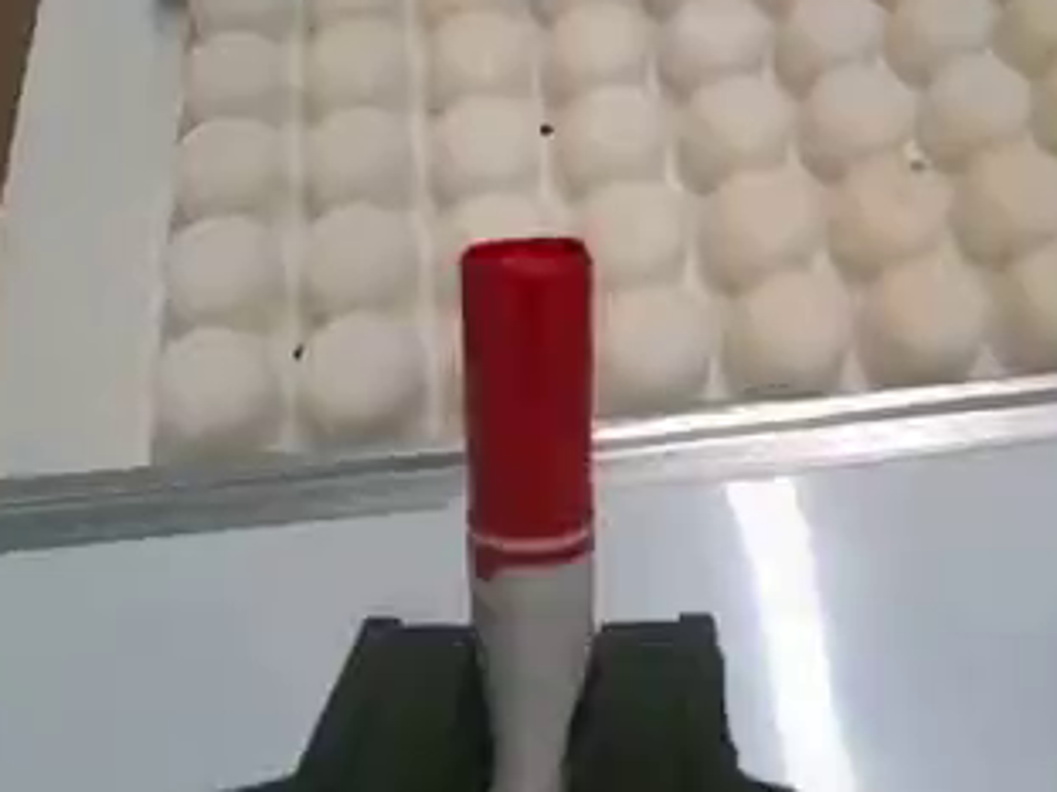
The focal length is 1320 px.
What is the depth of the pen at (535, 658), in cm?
12.9
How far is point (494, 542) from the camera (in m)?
0.127
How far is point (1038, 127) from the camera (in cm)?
33.8
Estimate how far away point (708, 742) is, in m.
0.118
